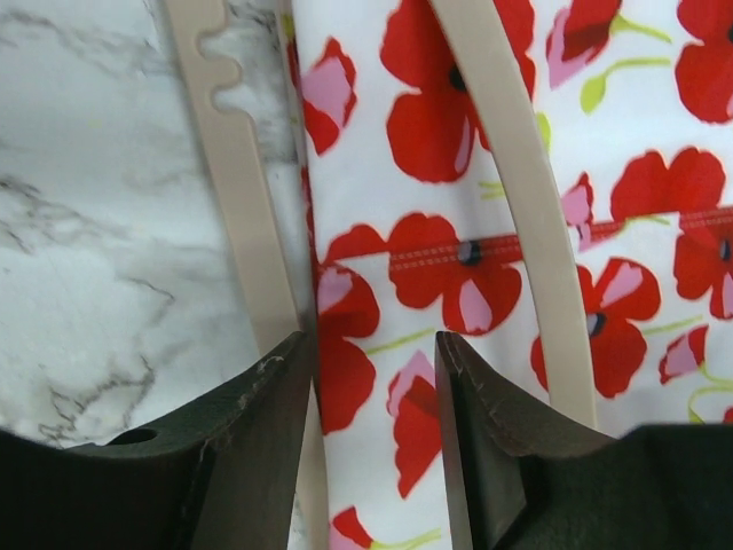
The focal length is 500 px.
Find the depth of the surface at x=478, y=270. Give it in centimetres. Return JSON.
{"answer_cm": 18.3}
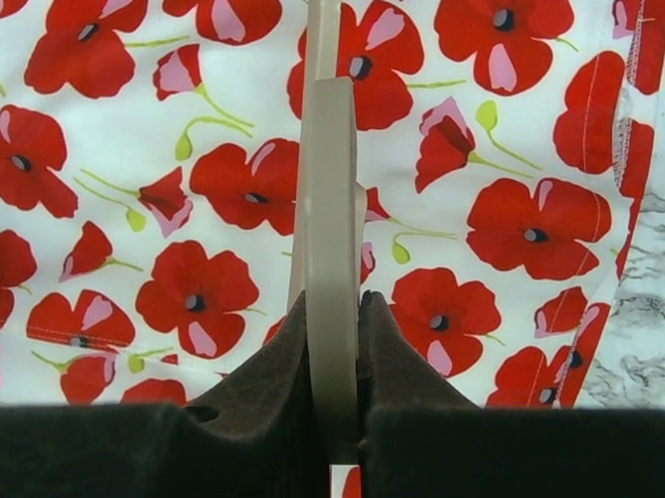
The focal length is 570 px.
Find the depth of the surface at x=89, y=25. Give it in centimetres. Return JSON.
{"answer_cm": 25.8}
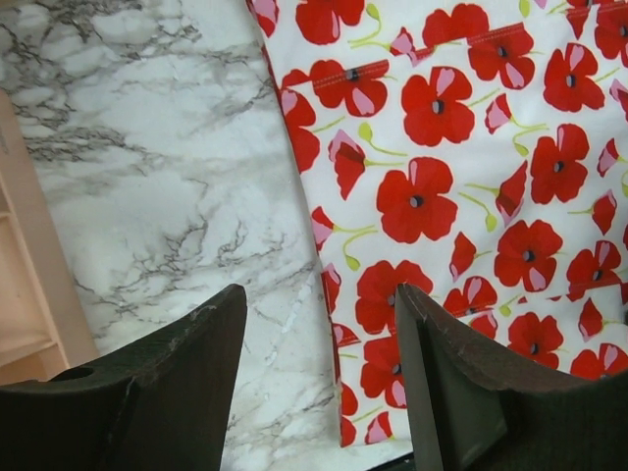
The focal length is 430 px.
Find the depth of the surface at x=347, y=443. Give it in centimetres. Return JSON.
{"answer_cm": 31.9}
